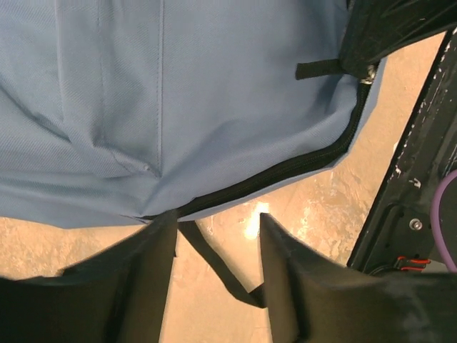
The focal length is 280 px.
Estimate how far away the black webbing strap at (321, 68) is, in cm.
16.5
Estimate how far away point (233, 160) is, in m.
0.20
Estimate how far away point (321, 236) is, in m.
0.34
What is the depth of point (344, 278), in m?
0.07
